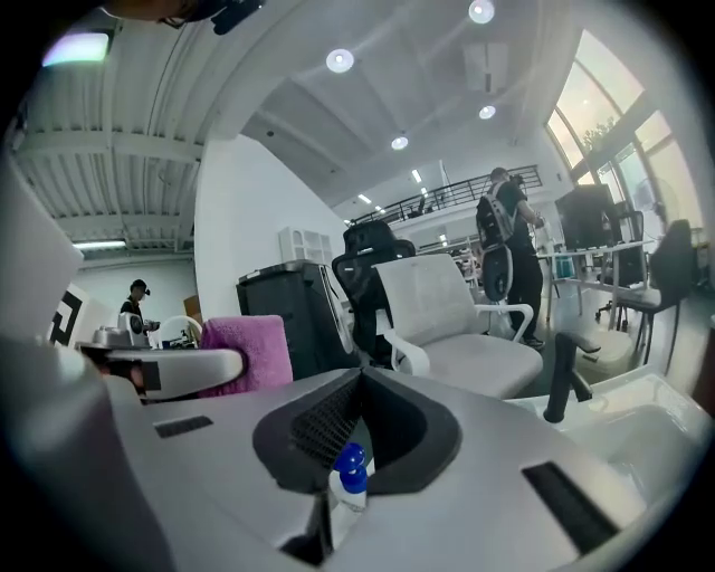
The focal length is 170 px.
<question>Let me know the depth of pixel (397,354).
[A] 57 inches
[B] 29 inches
[C] 80 inches
[D] 40 inches</question>
<answer>[B] 29 inches</answer>
<question>Let me know the depth of pixel (463,228).
[A] 208 inches
[B] 129 inches
[C] 50 inches
[D] 81 inches</question>
<answer>[A] 208 inches</answer>
<question>Let me know the depth of pixel (373,198).
[A] 548 inches
[B] 257 inches</question>
<answer>[B] 257 inches</answer>
